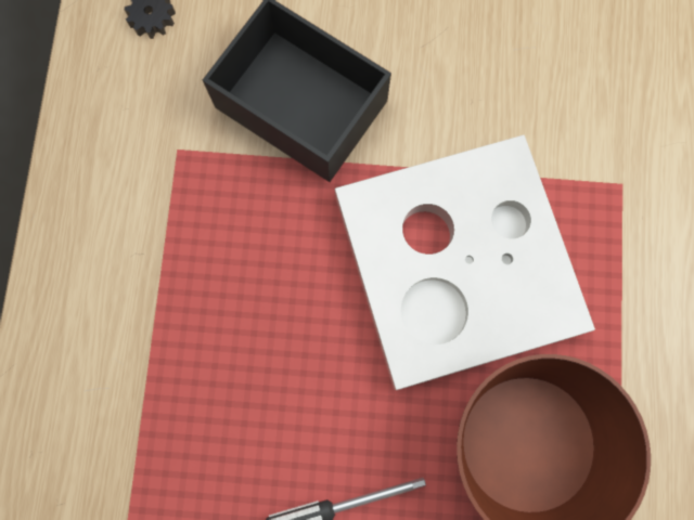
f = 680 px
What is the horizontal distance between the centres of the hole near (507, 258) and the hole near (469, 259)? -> 3.0 centimetres
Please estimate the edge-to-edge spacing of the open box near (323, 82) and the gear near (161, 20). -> 7.7 centimetres
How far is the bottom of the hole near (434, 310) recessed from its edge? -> 1.3 centimetres
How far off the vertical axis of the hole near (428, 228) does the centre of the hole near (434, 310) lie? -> 6.5 centimetres
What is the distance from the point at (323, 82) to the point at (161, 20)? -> 15.2 centimetres
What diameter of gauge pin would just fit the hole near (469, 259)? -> 0.7 centimetres
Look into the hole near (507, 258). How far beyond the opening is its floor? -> 0.9 centimetres
